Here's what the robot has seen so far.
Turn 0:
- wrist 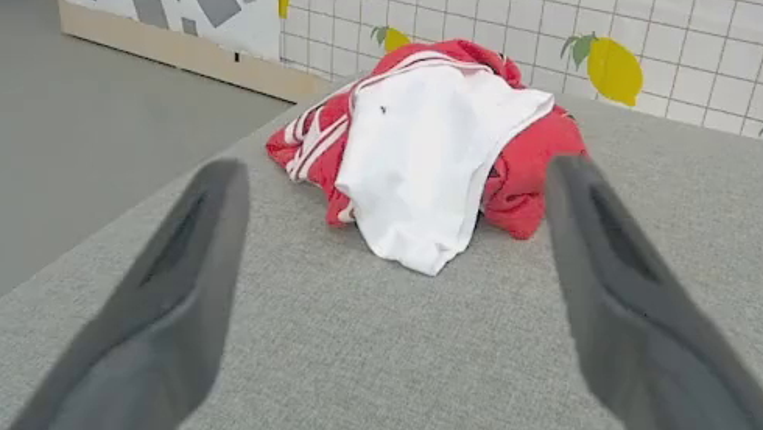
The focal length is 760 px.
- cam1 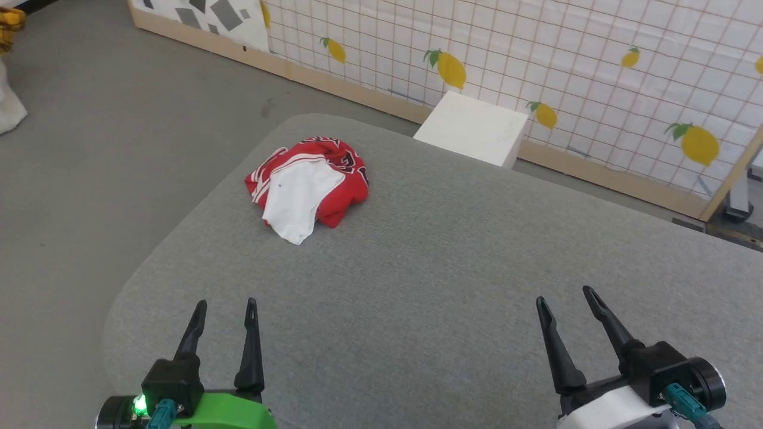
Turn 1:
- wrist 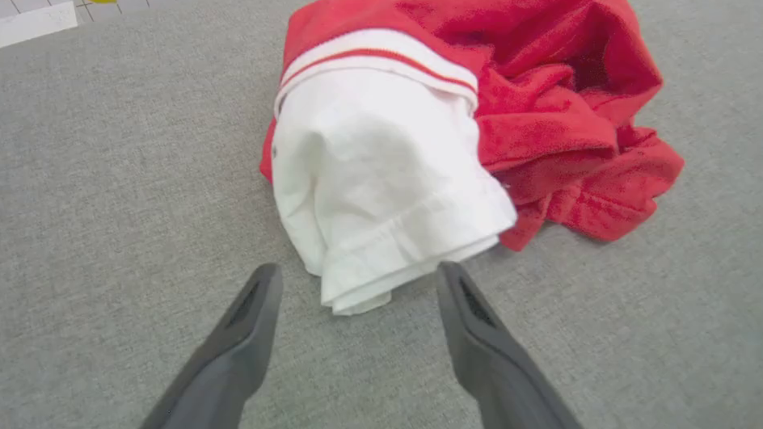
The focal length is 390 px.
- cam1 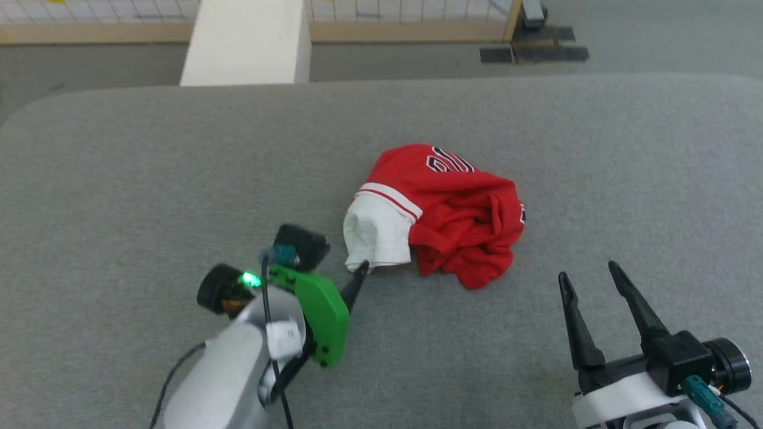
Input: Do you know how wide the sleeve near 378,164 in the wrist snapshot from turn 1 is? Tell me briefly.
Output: About 77 millimeters across.
